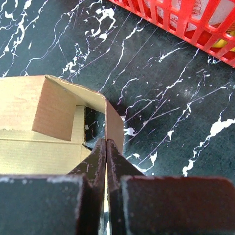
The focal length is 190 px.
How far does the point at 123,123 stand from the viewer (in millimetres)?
235

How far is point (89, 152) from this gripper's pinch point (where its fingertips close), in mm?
89

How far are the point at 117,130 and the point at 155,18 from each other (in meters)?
0.12

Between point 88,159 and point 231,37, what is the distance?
0.14 m

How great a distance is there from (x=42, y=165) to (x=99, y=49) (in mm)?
163

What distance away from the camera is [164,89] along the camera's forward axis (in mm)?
227

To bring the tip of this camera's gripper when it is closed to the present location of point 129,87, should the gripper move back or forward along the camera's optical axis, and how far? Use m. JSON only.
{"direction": "forward", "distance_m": 0.086}

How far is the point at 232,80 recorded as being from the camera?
0.21 metres

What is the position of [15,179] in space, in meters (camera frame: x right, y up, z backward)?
(-0.018, -0.011, -0.033)

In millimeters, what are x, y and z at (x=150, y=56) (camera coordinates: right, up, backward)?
(39, 72, -231)

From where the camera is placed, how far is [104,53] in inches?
9.55

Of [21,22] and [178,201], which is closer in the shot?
[178,201]

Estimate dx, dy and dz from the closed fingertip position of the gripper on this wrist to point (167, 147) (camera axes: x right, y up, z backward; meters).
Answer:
(0.066, -0.014, -0.075)

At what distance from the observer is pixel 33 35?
0.27m

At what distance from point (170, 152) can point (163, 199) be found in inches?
7.88

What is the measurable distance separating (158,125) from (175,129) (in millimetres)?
19

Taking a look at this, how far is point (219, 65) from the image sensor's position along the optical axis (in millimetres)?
215

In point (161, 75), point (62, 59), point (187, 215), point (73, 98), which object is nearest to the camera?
point (187, 215)

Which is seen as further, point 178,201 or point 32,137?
point 32,137

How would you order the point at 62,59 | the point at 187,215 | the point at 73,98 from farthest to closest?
the point at 62,59
the point at 73,98
the point at 187,215

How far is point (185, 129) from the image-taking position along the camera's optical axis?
0.22m

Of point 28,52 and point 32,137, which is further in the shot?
point 28,52

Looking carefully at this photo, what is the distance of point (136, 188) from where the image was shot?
0.109 feet

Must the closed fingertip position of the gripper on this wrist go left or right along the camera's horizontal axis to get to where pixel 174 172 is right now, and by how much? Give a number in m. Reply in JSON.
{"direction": "right", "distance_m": 0.074}

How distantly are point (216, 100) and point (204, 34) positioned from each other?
0.233 ft

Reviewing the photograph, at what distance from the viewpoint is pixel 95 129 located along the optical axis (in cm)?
24.2

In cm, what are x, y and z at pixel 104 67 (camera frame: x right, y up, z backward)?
(-1.6, 6.3, -24.2)
